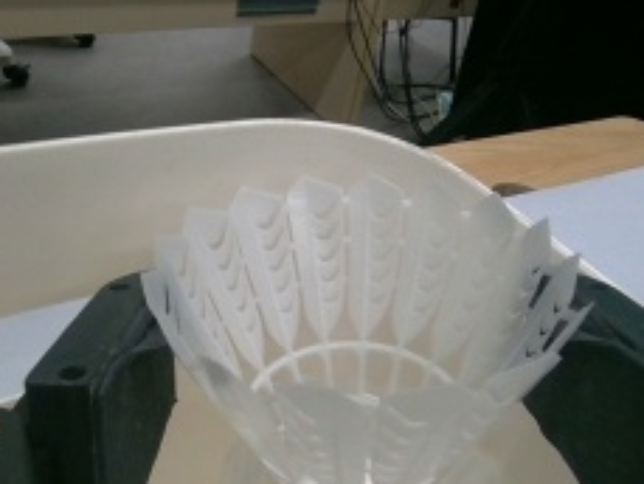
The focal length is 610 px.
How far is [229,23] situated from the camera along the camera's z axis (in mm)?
1394

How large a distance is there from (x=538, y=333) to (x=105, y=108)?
1.69 metres

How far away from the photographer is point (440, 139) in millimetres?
1553

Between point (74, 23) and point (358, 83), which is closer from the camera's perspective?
point (74, 23)

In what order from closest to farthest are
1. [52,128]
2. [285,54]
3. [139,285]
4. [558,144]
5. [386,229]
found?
1. [139,285]
2. [386,229]
3. [558,144]
4. [52,128]
5. [285,54]

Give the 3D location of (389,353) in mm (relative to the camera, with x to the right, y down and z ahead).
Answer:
(13, 23, 124)

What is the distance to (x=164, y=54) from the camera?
1936mm

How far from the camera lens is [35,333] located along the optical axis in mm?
258

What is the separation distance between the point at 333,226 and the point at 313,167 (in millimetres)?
12

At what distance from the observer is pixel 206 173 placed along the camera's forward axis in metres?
0.12

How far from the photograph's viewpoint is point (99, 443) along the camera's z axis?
66 millimetres

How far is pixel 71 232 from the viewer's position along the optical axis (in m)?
0.12

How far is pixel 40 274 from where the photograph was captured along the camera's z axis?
0.381 feet

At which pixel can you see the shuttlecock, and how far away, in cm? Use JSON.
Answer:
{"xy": [358, 361], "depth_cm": 12.7}

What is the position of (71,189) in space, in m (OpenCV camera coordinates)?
(-0.047, -0.010, 0.111)

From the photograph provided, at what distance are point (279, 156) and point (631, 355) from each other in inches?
2.65

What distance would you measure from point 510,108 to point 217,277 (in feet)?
4.97

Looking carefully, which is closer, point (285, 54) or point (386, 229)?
point (386, 229)
